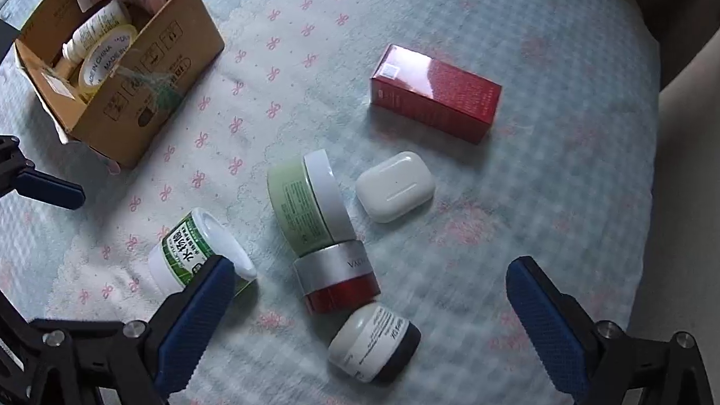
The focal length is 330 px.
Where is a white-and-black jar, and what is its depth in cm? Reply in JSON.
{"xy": [374, 343], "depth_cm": 17.9}
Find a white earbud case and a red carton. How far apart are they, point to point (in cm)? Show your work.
White earbud case: at (395, 187), depth ≈ 24.4 cm
Red carton: at (434, 92), depth ≈ 24.7 cm
Gap in the image plane ≈ 8.1 cm
Depth gap = 24.7 - 24.4 = 0.3 cm
Straight-line distance = √(gap in the image plane² + depth gap²) = √(8.1² + 0.3²) = 8.1 cm
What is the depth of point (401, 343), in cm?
18.2
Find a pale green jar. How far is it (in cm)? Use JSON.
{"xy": [310, 200], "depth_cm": 19.5}
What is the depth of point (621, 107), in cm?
29.5
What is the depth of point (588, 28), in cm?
32.9
